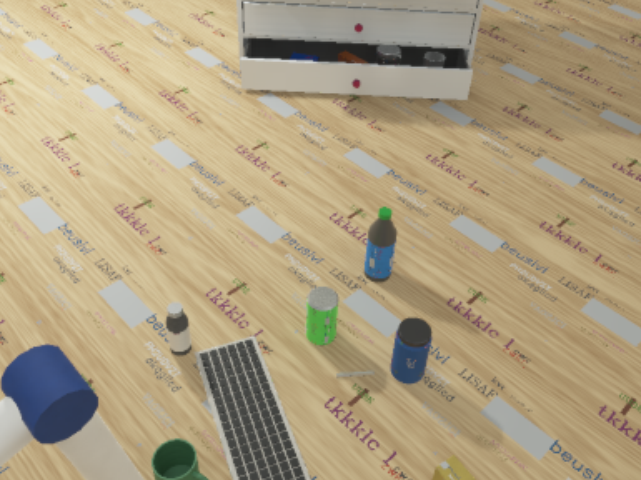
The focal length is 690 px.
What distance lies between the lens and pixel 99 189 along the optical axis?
182.7cm

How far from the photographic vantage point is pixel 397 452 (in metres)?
1.31

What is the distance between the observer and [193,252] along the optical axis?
1671mm

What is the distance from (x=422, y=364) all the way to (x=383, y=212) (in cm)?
33.8

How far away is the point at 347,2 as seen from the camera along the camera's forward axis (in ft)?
6.86

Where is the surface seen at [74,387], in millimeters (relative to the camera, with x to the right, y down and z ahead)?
(-221, 132, 634)

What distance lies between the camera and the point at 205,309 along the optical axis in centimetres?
154.6

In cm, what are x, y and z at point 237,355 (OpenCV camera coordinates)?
(-17.1, 23.8, 143.8)

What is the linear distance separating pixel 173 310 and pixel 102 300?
0.869ft

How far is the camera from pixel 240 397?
1368mm

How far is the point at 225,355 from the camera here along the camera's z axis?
143.7 centimetres

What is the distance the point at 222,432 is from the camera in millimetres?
1317

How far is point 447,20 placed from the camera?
2123mm

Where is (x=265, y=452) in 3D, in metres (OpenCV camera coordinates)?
(-0.100, 0.388, 1.287)
